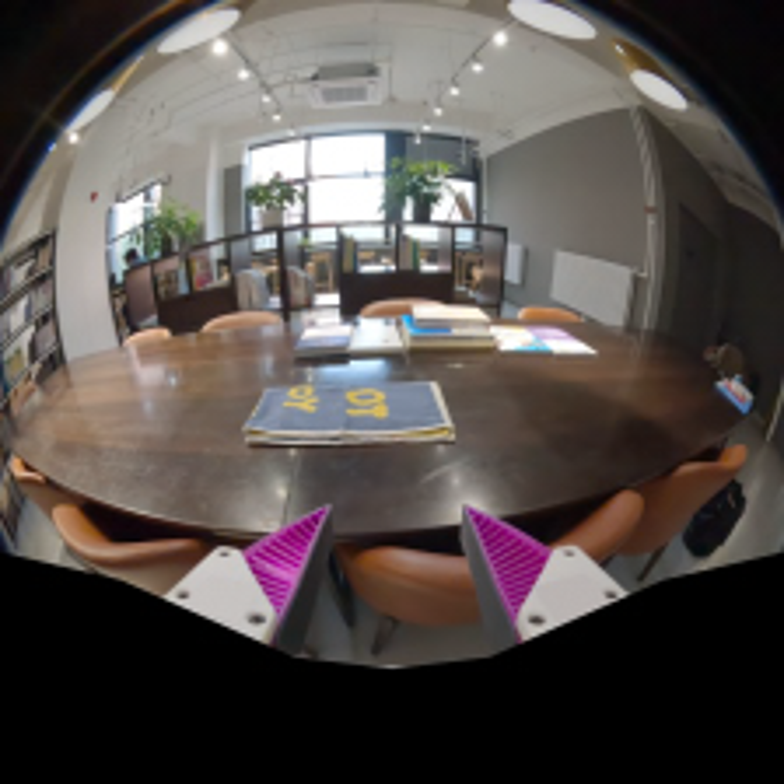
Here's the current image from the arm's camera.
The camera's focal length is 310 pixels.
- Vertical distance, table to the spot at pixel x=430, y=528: 0 cm
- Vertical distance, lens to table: 32 cm
